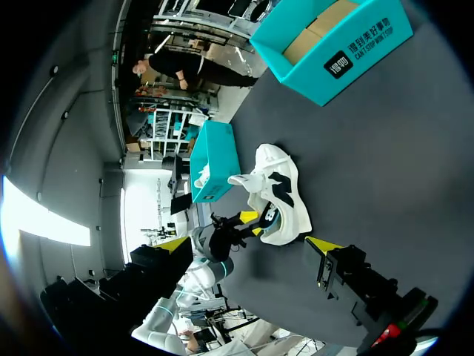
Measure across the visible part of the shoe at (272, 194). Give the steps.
Real size ≈ 13.8 cm
Opposite edges: (251, 207), (297, 181)
Size in the image = √((297 - 251)² + (207 - 181)²) = 53 px
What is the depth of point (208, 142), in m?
0.63
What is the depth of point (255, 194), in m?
0.40
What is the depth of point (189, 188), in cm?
171.1
